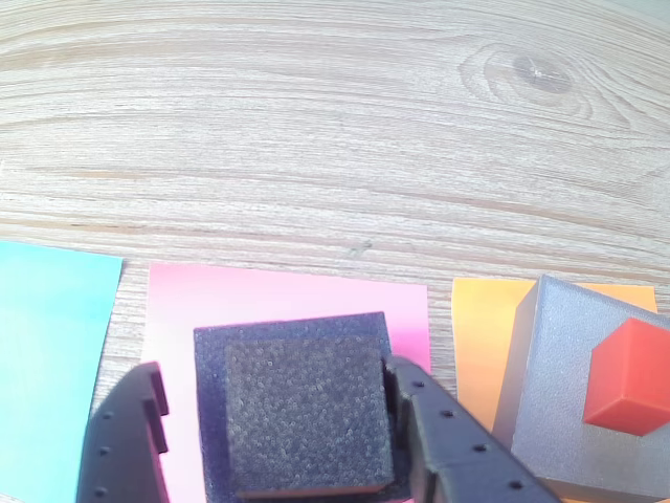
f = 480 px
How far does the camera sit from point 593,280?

That's 227 mm.

